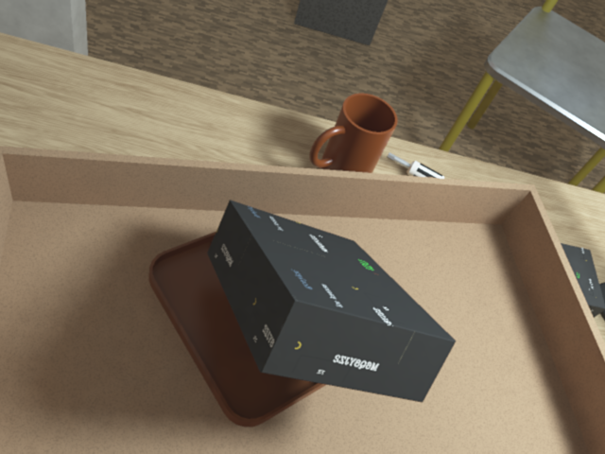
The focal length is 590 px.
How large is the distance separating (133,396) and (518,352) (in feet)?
1.357

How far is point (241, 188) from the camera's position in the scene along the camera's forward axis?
2.121 feet

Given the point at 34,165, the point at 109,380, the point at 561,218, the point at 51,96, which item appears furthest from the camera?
the point at 561,218

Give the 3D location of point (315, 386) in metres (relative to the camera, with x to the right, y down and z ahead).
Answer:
(0.012, 0.151, 0.562)

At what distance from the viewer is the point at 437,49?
222.4 cm

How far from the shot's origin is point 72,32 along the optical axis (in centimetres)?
144.9

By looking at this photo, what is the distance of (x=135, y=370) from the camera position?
0.545 metres

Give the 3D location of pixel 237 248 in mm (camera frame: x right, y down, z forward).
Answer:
(-56, 19, 516)

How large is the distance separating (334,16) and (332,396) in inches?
67.89

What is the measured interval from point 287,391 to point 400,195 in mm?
265

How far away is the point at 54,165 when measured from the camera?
583 mm

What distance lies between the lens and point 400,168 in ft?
2.599

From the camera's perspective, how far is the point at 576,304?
2.076 ft

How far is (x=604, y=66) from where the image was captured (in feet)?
5.037

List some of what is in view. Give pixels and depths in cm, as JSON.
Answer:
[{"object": "screwdriver", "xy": [415, 167], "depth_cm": 77.1}, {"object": "box", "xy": [323, 307], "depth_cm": 40.6}, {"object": "mug", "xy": [355, 140], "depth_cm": 68.6}]

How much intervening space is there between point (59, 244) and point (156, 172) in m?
0.120

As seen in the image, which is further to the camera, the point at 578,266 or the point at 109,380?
the point at 578,266
